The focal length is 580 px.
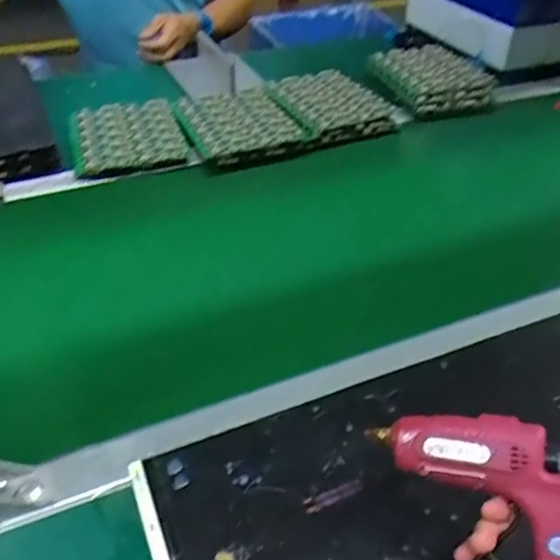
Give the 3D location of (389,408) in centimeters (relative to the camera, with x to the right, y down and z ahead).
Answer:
(9.8, 11.5, 51.6)

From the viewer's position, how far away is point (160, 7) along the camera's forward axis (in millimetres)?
1228

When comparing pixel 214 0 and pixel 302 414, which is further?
pixel 214 0

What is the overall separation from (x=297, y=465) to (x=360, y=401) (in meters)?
0.085

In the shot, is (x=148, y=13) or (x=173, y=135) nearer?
(x=173, y=135)

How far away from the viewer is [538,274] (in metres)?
1.406

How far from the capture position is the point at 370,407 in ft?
1.687

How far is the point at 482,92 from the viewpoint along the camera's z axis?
98.7 centimetres

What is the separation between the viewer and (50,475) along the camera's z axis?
0.457m

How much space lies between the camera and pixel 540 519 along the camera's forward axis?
0.354m

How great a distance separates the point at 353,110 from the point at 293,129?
11.6 cm

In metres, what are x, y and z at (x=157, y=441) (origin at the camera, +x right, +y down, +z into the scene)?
(-0.103, 0.135, 0.483)

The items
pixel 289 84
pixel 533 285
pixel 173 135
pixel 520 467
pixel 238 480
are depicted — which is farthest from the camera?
pixel 533 285

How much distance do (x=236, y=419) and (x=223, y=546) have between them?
0.111 metres

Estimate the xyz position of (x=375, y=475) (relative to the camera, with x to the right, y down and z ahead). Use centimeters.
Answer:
(7.7, 15.8, 46.7)

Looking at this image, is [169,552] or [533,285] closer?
[169,552]

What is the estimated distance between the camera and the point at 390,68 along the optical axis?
103.1 cm

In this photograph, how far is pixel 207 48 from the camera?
1.024 m

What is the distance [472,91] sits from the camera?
1.006m

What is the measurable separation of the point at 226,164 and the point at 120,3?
2.140ft

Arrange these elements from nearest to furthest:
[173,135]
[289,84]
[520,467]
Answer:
[520,467] → [173,135] → [289,84]

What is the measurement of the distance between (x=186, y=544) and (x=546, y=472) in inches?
9.94

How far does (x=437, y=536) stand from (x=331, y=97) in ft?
2.303
